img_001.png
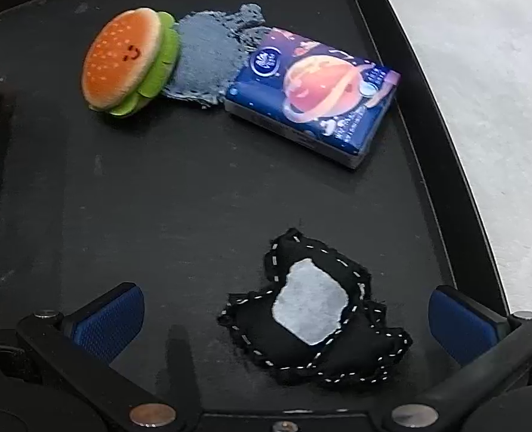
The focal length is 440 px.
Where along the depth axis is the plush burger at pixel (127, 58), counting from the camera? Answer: approximately 204 millimetres
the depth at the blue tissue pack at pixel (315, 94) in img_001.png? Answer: approximately 200 millimetres
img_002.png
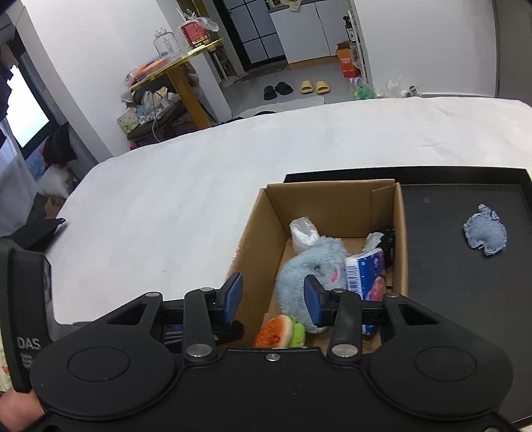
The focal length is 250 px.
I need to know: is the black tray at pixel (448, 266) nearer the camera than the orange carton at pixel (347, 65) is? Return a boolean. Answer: true
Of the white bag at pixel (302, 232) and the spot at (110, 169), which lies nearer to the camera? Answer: the white bag at pixel (302, 232)
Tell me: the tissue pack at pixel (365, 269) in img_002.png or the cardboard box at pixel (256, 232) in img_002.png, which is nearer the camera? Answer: the tissue pack
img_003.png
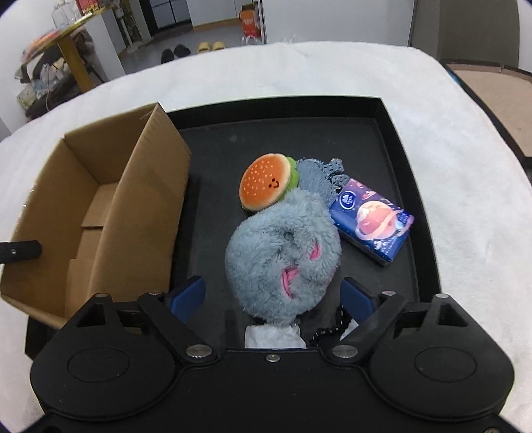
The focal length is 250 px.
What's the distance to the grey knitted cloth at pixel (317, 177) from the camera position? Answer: approximately 232 millimetres
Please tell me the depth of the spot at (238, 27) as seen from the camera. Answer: approximately 1830 millimetres
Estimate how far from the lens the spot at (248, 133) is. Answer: approximately 307 millimetres
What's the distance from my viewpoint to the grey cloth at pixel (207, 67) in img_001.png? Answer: approximately 220 millimetres
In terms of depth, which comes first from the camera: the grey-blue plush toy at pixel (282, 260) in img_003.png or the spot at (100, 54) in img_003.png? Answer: the grey-blue plush toy at pixel (282, 260) in img_003.png
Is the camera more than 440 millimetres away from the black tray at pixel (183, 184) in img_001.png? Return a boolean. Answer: false
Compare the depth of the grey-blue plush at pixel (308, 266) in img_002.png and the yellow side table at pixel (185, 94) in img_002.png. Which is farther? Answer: the yellow side table
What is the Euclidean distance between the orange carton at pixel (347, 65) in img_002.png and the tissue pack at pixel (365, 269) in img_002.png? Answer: approximately 2071 millimetres
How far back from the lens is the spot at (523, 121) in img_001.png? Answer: approximately 202 millimetres
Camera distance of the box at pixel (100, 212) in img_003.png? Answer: approximately 247 millimetres
